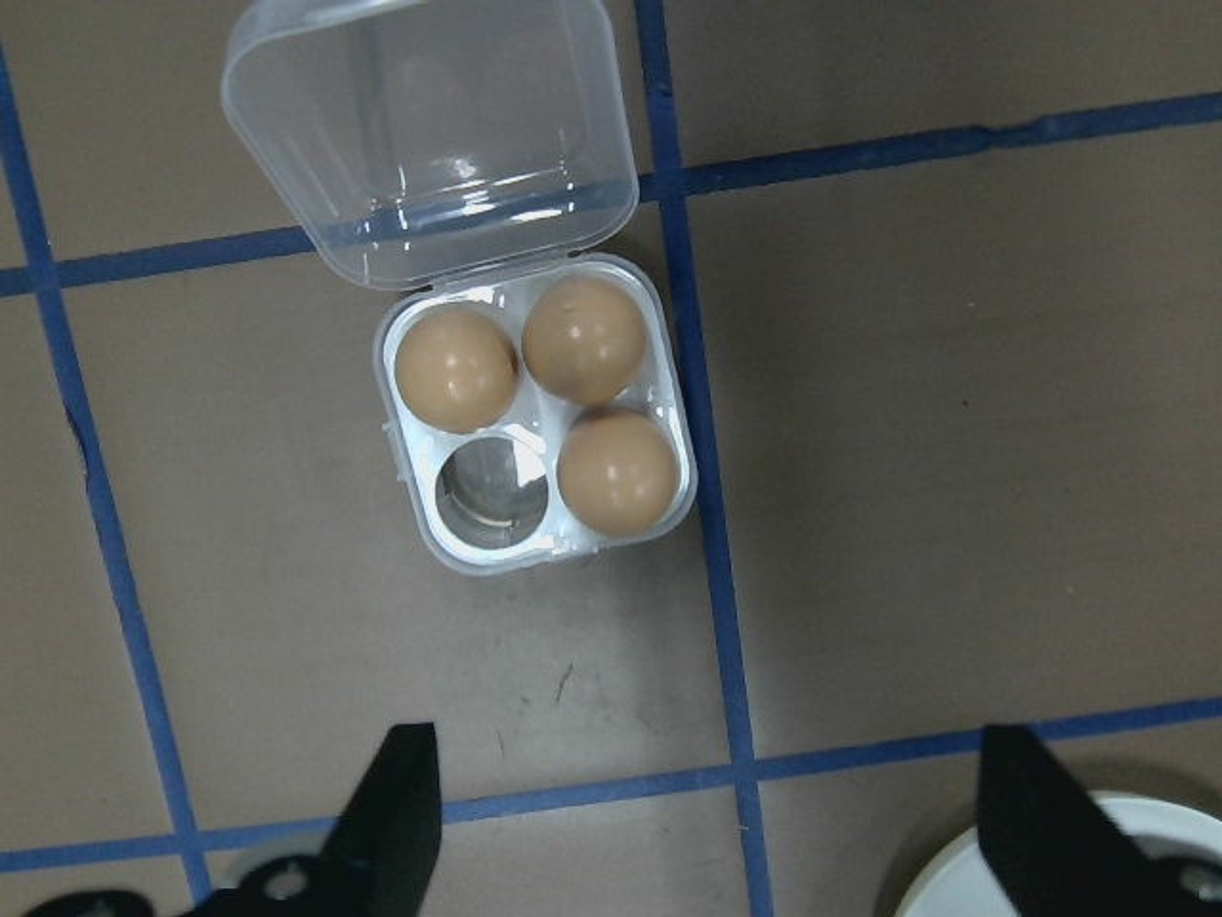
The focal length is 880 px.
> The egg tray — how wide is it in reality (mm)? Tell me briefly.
About 102 millimeters, judging by the image.
